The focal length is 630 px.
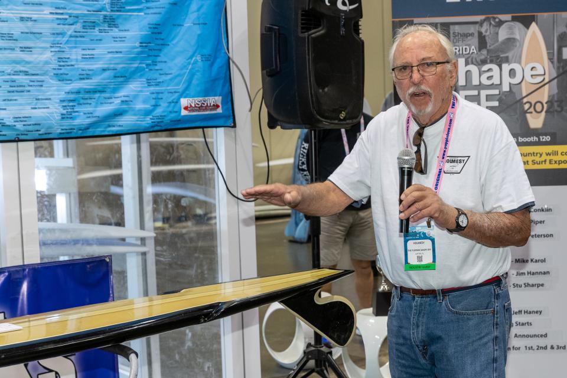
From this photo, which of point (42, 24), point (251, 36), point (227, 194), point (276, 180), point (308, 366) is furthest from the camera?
point (276, 180)

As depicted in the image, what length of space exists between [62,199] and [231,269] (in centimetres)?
82

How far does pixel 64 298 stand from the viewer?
7.38 feet

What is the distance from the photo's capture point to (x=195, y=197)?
9.71 feet

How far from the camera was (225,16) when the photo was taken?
2.85 meters

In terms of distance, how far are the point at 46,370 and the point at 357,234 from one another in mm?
2486

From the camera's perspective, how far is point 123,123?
2621 mm

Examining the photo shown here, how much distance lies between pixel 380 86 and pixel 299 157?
379 cm

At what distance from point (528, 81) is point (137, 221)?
6.78 feet

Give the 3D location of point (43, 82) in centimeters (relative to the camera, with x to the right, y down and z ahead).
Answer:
(-92, -41, 243)

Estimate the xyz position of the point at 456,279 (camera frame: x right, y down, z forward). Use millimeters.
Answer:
(511, 266, 1871)

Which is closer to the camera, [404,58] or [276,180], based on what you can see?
[404,58]

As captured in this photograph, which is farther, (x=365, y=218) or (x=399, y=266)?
(x=365, y=218)

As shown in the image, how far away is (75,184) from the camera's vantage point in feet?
8.70

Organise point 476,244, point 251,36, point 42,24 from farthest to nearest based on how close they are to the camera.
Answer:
point 251,36 → point 42,24 → point 476,244

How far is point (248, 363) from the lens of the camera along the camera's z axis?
3.03 metres

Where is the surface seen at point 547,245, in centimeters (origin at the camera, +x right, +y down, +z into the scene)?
(136, 29, 327)

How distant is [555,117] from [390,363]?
183cm

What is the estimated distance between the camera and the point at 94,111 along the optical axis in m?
2.55

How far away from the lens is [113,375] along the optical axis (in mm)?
2230

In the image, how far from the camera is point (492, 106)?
3.26 m

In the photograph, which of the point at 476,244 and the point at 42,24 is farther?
the point at 42,24

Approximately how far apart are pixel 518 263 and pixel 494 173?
1.61 m
